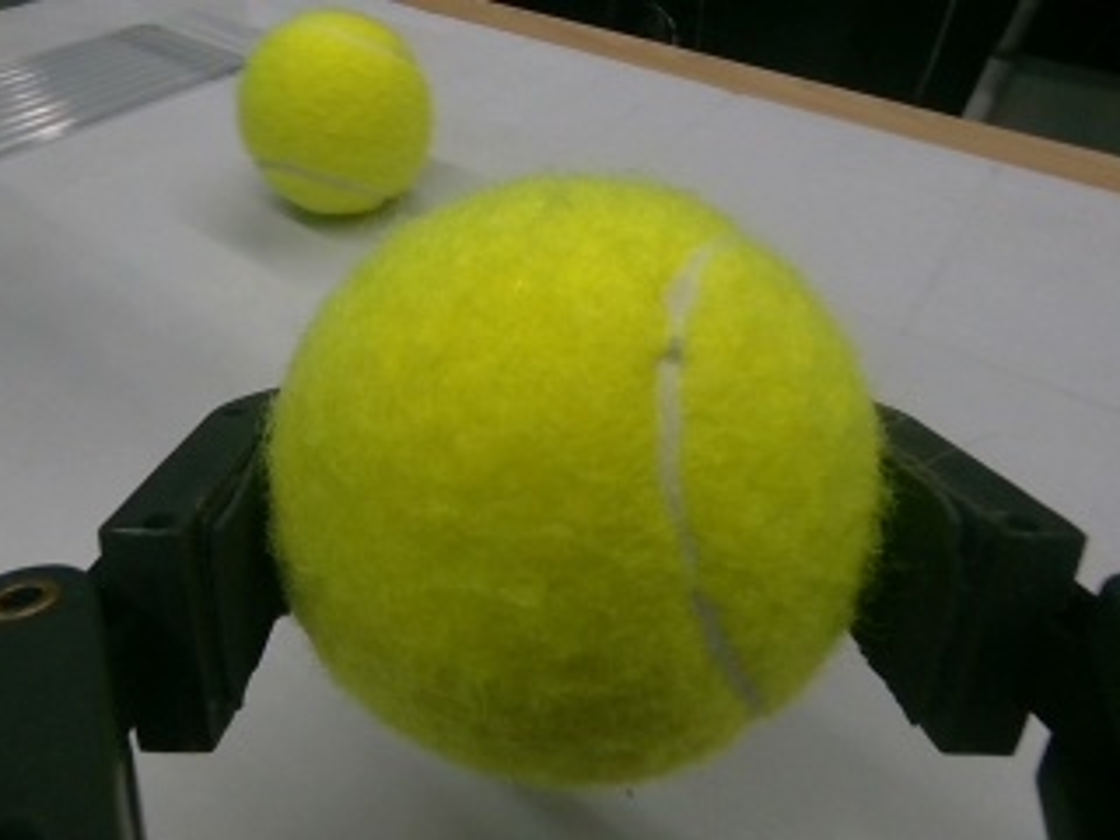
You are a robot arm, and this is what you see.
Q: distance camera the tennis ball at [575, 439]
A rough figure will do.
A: 0.06 metres
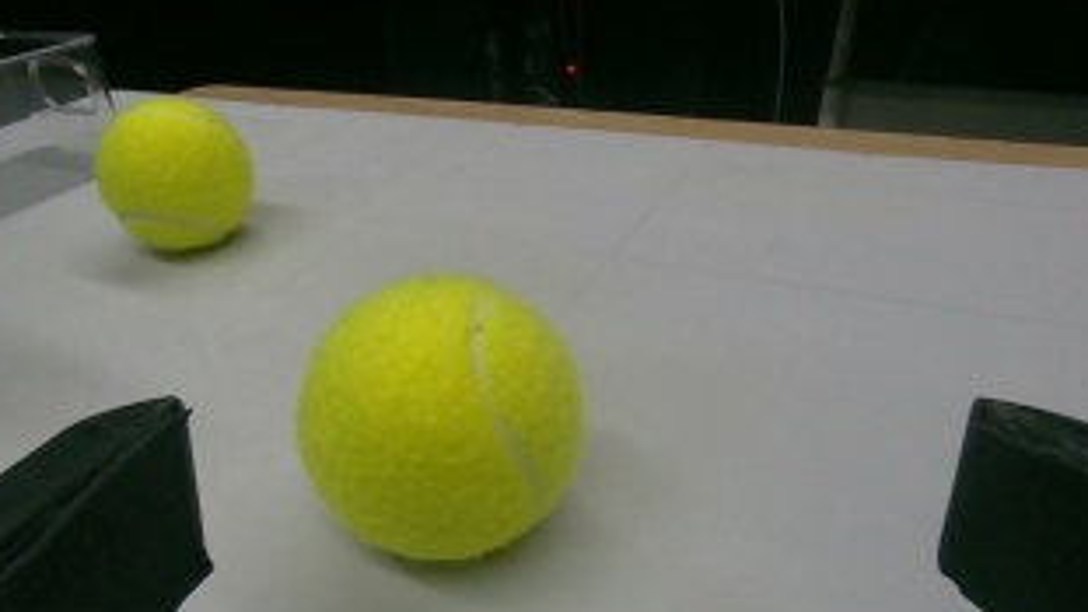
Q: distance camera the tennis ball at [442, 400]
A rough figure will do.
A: 0.15 metres
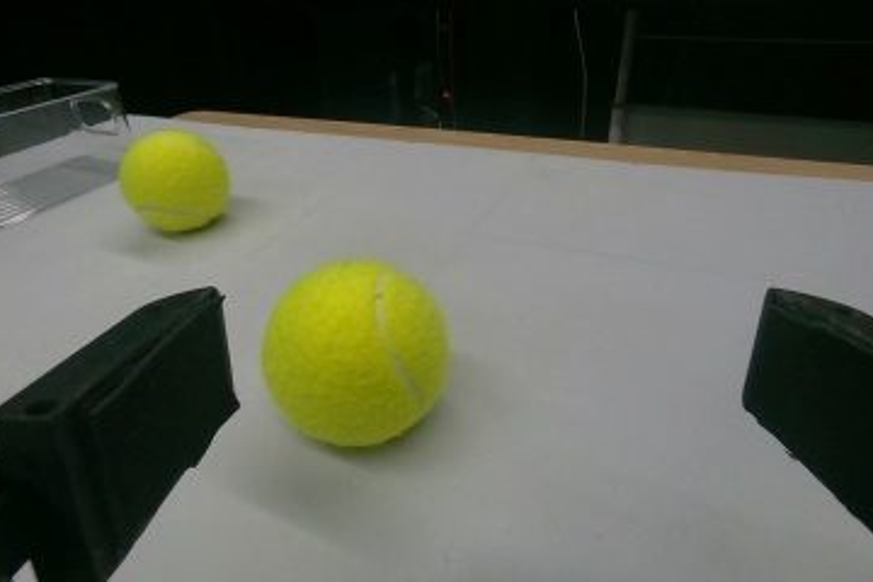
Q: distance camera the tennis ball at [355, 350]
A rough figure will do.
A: 0.16 metres
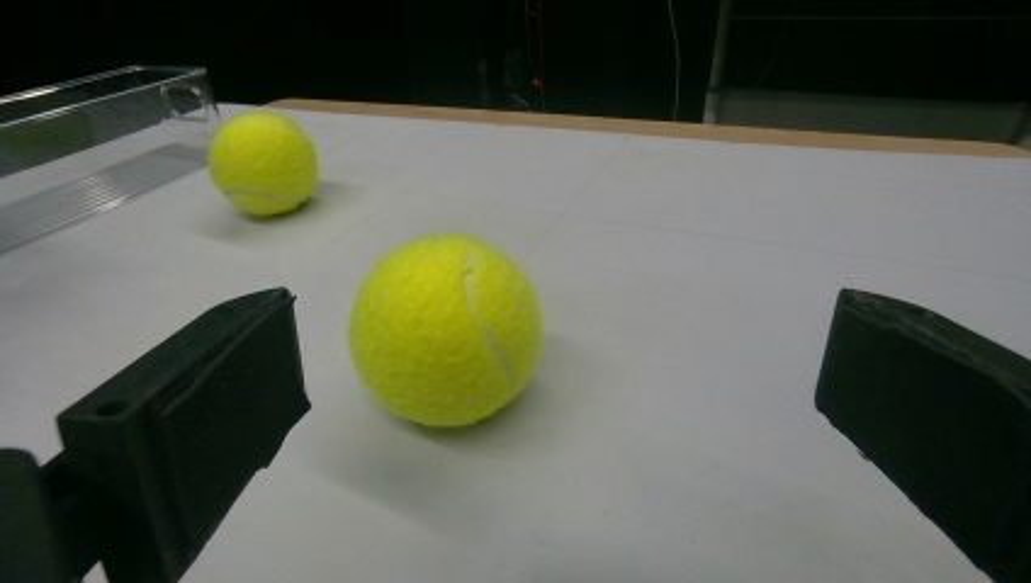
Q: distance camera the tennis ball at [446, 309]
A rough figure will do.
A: 0.16 metres
